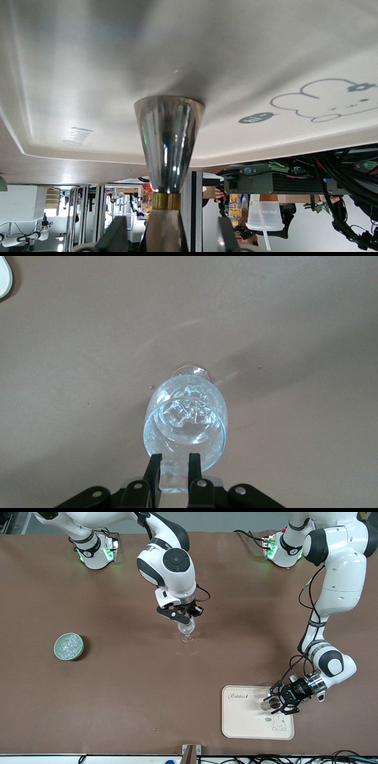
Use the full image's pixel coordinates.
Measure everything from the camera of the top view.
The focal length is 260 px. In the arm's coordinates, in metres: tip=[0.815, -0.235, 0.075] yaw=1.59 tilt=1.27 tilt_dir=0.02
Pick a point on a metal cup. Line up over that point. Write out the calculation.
Metal cup: at (169, 131)
Spot straight below the gripper: (172, 120)
Gap right in the image ~ 0.001 m
Gap up in the image ~ 0.040 m (measured parallel to the ground, though from here the point appears below the landing spot)
Image right, in the arm's axes = (cos(yaw), sin(yaw)) = (cos(1.59), sin(1.59)) = (-0.019, 1.000)
Image up, in the arm's axes = (-sin(yaw), cos(yaw)) = (-1.000, -0.019)
Move = gap right * image right + gap up * image up = 0.001 * (-0.019, 1.000) + 0.040 * (-1.000, -0.019) = (-0.040, 0.000) m
Target = tip + move = (0.815, -0.235) + (-0.040, 0.000) = (0.775, -0.235) m
Distance to move = sqrt((-0.040)**2 + 0.000**2) = 0.040 m
Lined up before the move (within 0.02 m)? 0.040 >= 0.02, so no
